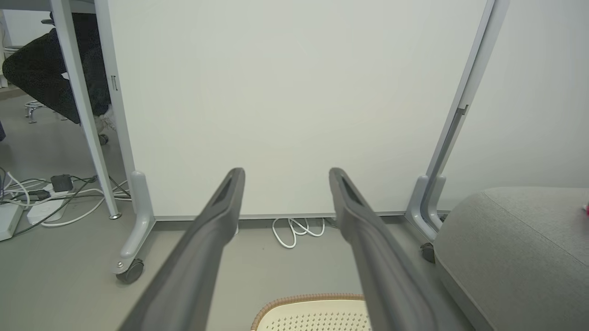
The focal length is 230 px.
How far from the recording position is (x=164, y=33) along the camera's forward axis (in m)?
0.515

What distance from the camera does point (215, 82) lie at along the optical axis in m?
0.577

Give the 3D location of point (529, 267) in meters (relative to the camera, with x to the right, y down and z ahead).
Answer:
(0.440, 0.204, 0.391)

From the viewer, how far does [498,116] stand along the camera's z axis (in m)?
0.741

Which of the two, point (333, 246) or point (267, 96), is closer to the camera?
point (267, 96)

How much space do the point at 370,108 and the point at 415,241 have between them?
0.540 meters

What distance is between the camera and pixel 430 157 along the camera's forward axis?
0.778 meters

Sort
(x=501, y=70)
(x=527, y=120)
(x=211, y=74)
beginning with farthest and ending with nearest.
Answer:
(x=527, y=120) → (x=501, y=70) → (x=211, y=74)

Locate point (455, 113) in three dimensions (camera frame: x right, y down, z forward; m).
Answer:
(0.528, -0.148, 0.719)

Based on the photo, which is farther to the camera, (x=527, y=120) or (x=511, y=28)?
(x=527, y=120)

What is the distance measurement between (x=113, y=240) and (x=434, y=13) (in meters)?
1.163

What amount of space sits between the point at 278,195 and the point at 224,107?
1.065ft

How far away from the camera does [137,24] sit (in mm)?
499

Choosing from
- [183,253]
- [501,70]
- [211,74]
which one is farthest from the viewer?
[501,70]

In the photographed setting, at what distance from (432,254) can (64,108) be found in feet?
5.942

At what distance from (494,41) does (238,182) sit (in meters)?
0.888

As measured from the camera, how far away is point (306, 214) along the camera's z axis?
2.624 feet

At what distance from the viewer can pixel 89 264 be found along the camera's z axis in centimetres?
62.0

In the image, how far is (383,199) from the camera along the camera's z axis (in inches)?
32.43

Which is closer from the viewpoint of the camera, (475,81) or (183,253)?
(183,253)

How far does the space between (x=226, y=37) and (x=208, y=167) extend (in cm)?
35.7

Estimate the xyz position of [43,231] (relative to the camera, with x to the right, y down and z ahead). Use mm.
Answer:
(-831, 243, 701)

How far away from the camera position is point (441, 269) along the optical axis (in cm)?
60.1
